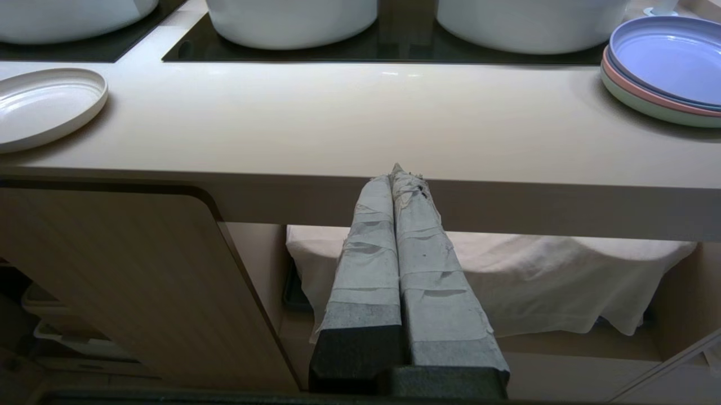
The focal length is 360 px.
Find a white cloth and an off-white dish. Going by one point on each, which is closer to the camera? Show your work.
White cloth: at (552, 282), depth ≈ 67.5 cm
Off-white dish: at (266, 24), depth ≈ 57.0 cm
Comparison: 57.0 < 67.5
Answer: off-white dish
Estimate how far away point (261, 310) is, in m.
0.661
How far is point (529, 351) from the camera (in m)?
0.760
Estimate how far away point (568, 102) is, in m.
0.485
